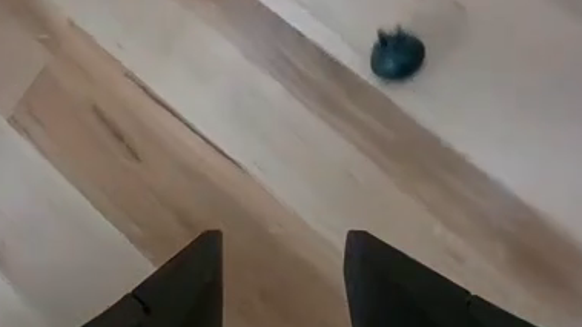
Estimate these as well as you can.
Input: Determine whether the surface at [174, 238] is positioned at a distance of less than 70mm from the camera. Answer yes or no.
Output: no
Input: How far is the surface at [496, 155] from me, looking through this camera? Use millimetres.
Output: 145mm
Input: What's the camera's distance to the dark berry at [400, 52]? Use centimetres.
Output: 14.1cm
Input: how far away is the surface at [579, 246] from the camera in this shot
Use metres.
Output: 0.141m
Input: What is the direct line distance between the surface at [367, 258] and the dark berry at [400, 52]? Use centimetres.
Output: 7.0cm
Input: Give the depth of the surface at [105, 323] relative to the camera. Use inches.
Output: 2.5in
